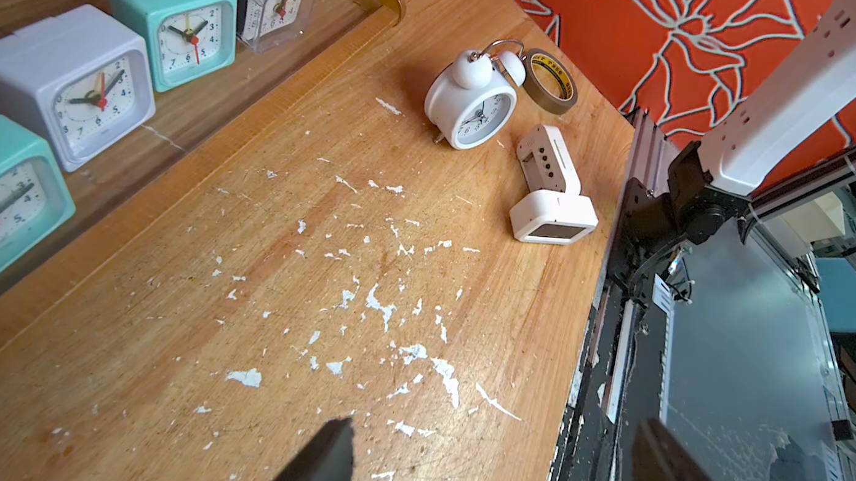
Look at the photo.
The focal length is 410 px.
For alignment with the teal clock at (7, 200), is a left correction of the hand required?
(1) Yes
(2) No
1
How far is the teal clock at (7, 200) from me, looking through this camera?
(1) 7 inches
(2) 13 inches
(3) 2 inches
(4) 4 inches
1
